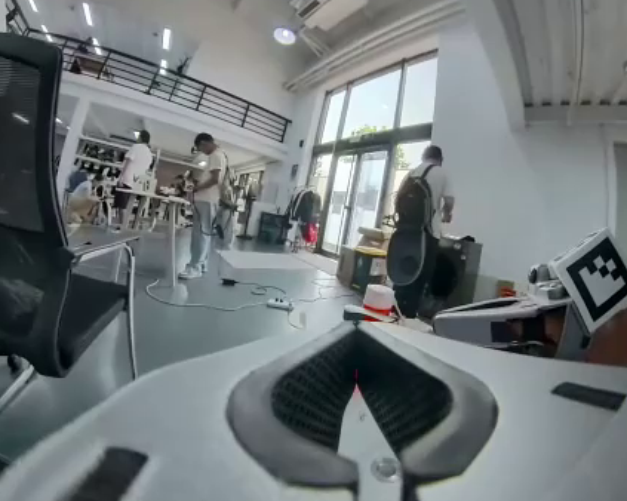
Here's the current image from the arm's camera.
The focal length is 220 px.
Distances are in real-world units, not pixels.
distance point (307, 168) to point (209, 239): 4.0 m
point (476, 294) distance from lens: 2.2 m
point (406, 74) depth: 3.5 m
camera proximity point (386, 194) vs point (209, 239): point (209, 239)
